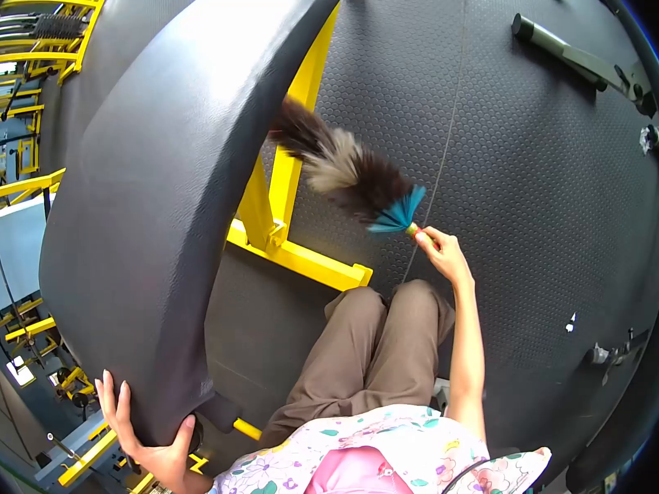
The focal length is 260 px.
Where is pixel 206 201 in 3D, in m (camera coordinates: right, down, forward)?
(-0.093, -0.034, 0.174)

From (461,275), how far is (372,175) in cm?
21.8

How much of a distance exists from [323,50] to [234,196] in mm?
552

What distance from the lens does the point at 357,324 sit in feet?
1.545

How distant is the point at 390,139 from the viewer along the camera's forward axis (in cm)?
65.8

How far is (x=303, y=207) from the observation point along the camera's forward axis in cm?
80.1

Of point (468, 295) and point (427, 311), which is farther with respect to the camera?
point (427, 311)

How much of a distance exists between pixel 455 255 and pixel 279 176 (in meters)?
0.492

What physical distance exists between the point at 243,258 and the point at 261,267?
77 mm

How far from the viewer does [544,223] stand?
59.4 centimetres

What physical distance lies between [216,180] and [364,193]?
255 millimetres

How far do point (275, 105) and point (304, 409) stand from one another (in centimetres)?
51.1

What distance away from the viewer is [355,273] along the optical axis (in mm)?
773

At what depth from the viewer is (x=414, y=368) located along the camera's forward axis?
38.5cm

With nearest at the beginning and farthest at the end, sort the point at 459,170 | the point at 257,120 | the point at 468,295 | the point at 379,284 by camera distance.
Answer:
the point at 257,120 → the point at 468,295 → the point at 459,170 → the point at 379,284

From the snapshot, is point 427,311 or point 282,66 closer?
point 282,66

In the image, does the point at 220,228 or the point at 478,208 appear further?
the point at 478,208

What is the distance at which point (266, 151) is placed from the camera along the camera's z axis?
76.4cm

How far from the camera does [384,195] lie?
0.377m

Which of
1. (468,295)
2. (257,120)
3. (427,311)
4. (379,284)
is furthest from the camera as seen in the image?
(379,284)

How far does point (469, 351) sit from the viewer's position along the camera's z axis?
34.3 centimetres

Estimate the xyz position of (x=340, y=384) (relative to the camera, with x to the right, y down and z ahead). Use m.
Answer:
(0.025, 0.275, 0.457)

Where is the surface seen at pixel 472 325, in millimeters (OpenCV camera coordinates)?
(237, 129, 358)
